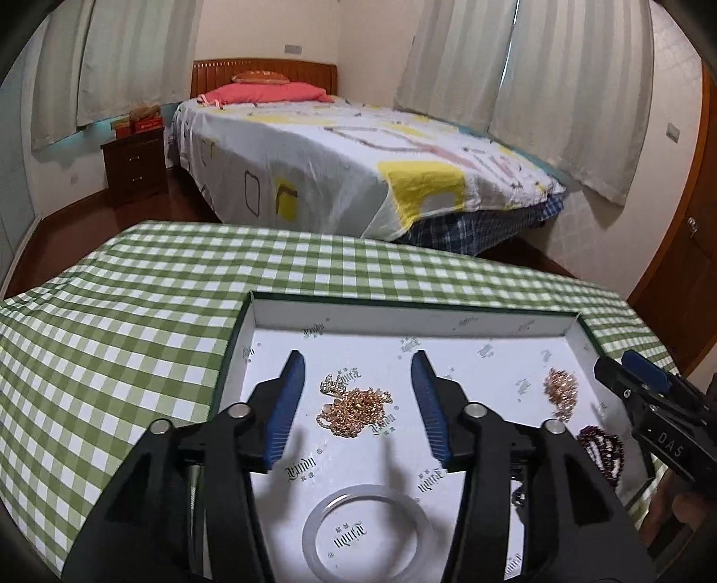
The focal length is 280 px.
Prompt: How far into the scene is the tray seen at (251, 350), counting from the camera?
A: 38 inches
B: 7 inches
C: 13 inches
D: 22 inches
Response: B

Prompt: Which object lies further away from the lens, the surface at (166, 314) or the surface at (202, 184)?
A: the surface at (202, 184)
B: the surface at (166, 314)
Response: A

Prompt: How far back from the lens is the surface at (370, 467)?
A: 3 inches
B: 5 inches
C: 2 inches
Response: B

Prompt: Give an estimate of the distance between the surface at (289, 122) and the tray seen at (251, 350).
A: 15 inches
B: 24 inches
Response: B

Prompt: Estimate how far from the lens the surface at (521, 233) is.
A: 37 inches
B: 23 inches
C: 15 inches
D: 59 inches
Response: D

